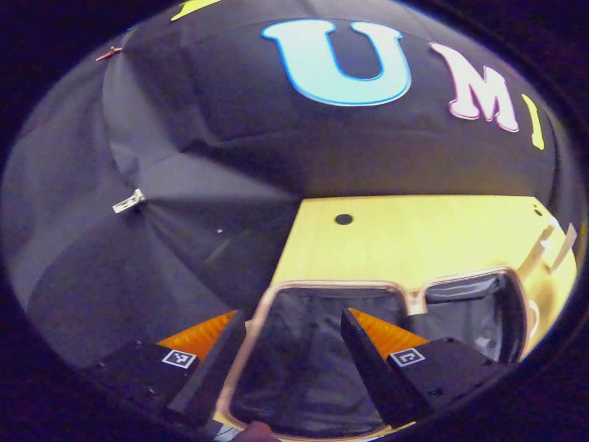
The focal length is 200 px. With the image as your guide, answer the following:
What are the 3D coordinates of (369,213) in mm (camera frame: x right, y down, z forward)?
(188, -23, 470)

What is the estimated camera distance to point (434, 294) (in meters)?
0.218

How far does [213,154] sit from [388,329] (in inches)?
20.46

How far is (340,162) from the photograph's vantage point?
459 millimetres

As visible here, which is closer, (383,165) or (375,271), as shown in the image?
(375,271)

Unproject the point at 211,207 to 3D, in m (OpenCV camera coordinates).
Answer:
(-0.230, -0.044, 0.507)

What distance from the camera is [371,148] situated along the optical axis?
0.410m

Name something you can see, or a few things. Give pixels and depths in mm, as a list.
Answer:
- suitcase (329, 286): 276 mm
- wooden table (421, 239): 351 mm

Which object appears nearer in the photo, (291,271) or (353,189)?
(291,271)

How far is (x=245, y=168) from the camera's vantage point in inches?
19.30

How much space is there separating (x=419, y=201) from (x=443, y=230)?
0.145 meters

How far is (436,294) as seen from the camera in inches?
8.57

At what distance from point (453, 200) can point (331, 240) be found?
1.330 feet

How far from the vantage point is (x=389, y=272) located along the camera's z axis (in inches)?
12.03

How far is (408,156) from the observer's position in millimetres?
403

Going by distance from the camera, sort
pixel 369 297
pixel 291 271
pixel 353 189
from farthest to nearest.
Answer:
pixel 353 189 > pixel 291 271 > pixel 369 297

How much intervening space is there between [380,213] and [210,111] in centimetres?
49.9

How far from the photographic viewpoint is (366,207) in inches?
19.40
